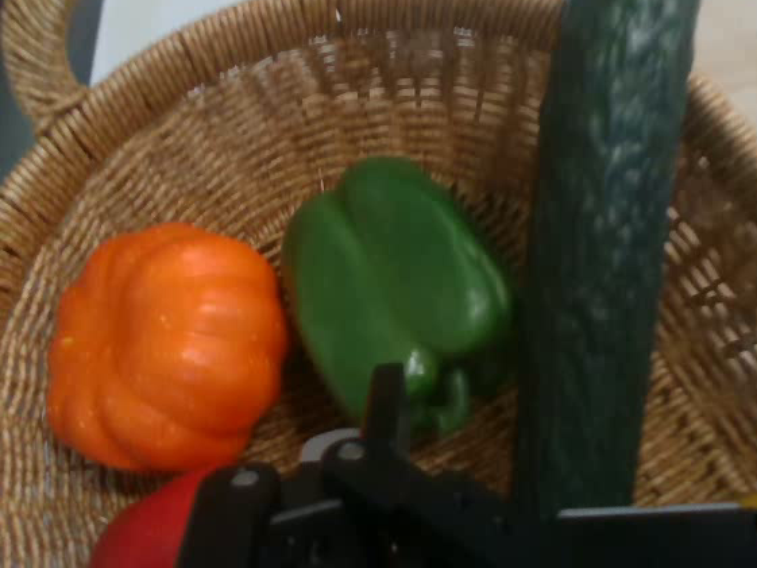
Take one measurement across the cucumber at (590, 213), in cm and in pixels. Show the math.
True size ≈ 3.4 cm
Edges: (533, 206), (667, 224)
Apparent size = √((667 − 533)² + (224 − 206)²) = 135 px
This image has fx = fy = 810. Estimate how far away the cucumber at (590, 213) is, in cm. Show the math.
Distance = focal length × true size / apparent size = 810 × 3.4 / 135 = 20.4 cm
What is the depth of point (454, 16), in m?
0.269
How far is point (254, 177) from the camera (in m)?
0.305
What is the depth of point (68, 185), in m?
0.265
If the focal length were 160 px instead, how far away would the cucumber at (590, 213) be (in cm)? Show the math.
Distance = focal length × true size / apparent size = 160 × 3.4 / 135 = 4.0 cm
